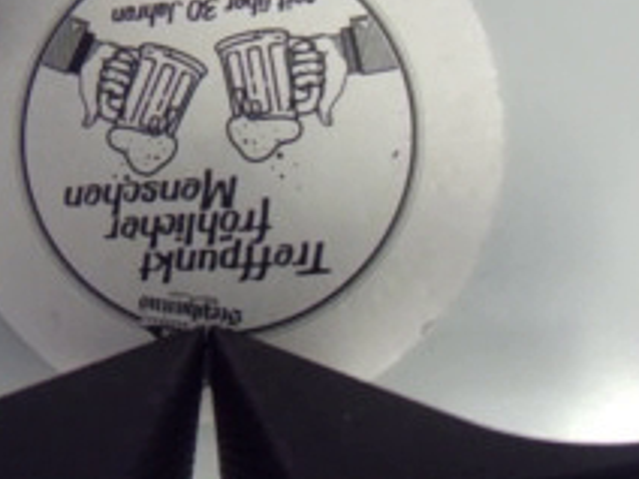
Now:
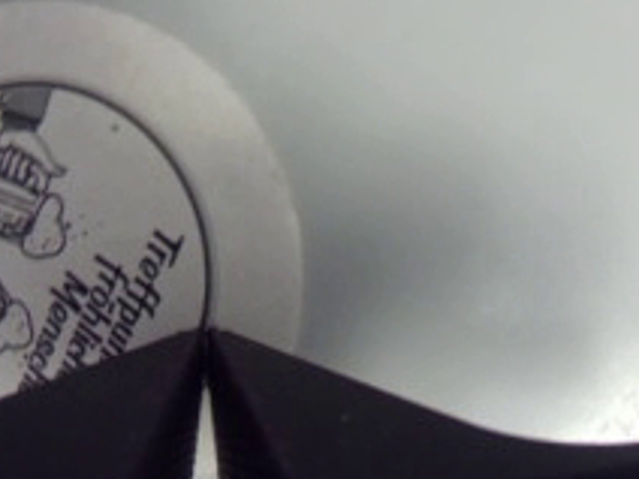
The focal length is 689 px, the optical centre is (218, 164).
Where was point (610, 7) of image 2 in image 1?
out of view
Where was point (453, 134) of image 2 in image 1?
[612, 69]
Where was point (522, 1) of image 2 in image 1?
out of view
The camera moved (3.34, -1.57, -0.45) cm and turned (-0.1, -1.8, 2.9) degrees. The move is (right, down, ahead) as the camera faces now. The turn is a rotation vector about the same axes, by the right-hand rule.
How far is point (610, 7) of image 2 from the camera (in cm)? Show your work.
In image 1: out of view, so can't triangulate
Estimated depth ≈ 10.4 cm
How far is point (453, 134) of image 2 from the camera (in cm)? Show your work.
In image 1: (612, 69)
Lens distortion: too large to triangulate
Estimated depth ≈ 10.9 cm
